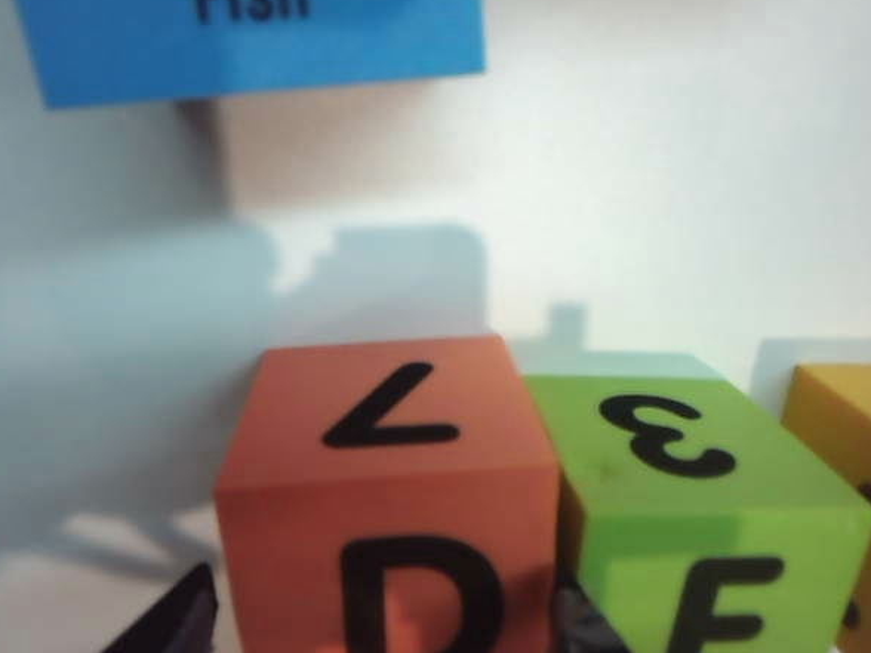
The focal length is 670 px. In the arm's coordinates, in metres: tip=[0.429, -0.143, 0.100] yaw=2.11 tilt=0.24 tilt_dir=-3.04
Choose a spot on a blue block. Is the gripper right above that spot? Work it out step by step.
Blue block: at (249, 25)
Where the gripper would land: (380, 567)
Gap right in the picture ≈ -0.015 m
Gap up in the picture ≈ 0.073 m
Picture right, in the arm's axes = (cos(yaw), sin(yaw)) = (cos(2.11), sin(2.11)) = (-0.513, 0.858)
Picture up, in the arm's axes = (-sin(yaw), cos(yaw)) = (-0.858, -0.513)
Move = gap right × picture right + gap up × picture up = -0.015 × (-0.513, 0.858) + 0.073 × (-0.858, -0.513) = (-0.055, -0.050) m
Target = tip + move = (0.429, -0.143) + (-0.055, -0.050) = (0.374, -0.193) m
Distance to move = √((-0.055)² + (-0.050)²) = 0.074 m
Lined up (within 0.02 m)? 0.074 ≥ 0.02, so no
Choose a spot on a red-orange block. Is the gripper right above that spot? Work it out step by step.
Red-orange block: at (390, 516)
Where the gripper would land: (380, 567)
Gap right in the picture ≈ 0.001 m
Gap up in the picture ≈ 0.009 m
Picture right, in the arm's axes = (cos(yaw), sin(yaw)) = (cos(2.11), sin(2.11)) = (-0.513, 0.858)
Picture up, in the arm's axes = (-sin(yaw), cos(yaw)) = (-0.858, -0.513)
Move = gap right × picture right + gap up × picture up = 0.001 × (-0.513, 0.858) + 0.009 × (-0.858, -0.513) = (-0.008, -0.004) m
Target = tip + move = (0.429, -0.143) + (-0.008, -0.004) = (0.421, -0.147) m
Distance to move = √((-0.008)² + (-0.004)²) = 0.009 m
Lined up (within 0.02 m)? 0.009 < 0.02, so yes
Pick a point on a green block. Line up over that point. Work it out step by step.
Green block: at (699, 516)
Where the gripper would land: (380, 567)
Gap right in the picture ≈ 0.050 m
Gap up in the picture ≈ 0.005 m
Picture right, in the arm's axes = (cos(yaw), sin(yaw)) = (cos(2.11), sin(2.11)) = (-0.513, 0.858)
Picture up, in the arm's axes = (-sin(yaw), cos(yaw)) = (-0.858, -0.513)
Move = gap right × picture right + gap up × picture up = 0.050 × (-0.513, 0.858) + 0.005 × (-0.858, -0.513) = (-0.030, 0.040) m
Target = tip + move = (0.429, -0.143) + (-0.030, 0.040) = (0.399, -0.103) m
Distance to move = √((-0.030)² + 0.040²) = 0.050 m
Lined up before moving (within 0.02 m)? 0.050 ≥ 0.02, so no
